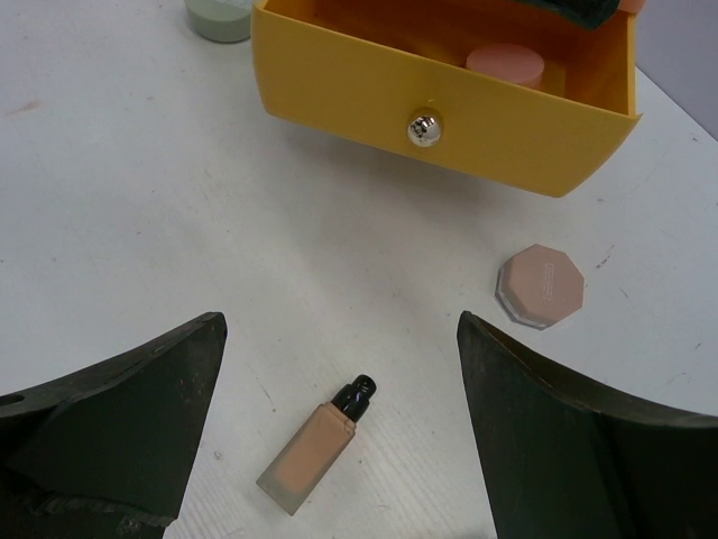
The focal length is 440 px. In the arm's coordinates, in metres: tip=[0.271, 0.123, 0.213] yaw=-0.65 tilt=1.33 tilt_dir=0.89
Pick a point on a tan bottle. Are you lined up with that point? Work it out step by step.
Tan bottle: at (310, 454)
Where the gripper would land if lowered straight down: (317, 403)
Error right in the image ~ -0.003 m
Error up in the image ~ -0.032 m
Image right, in the arm's axes = (cos(yaw), sin(yaw)) = (cos(-0.65), sin(-0.65)) = (0.796, -0.605)
Image up, in the arm's axes = (-sin(yaw), cos(yaw)) = (0.605, 0.796)
Move = error right * image right + error up * image up = -0.003 * (0.796, -0.605) + (-0.032) * (0.605, 0.796) = (-0.022, -0.024) m
Goal = tip + move = (0.271, 0.123) + (-0.022, -0.024) = (0.249, 0.099) m
Length of the move = sqrt((-0.022)**2 + (-0.024)**2) = 0.033 m
Lined up (within 0.02 m)? 0.033 >= 0.02, so no
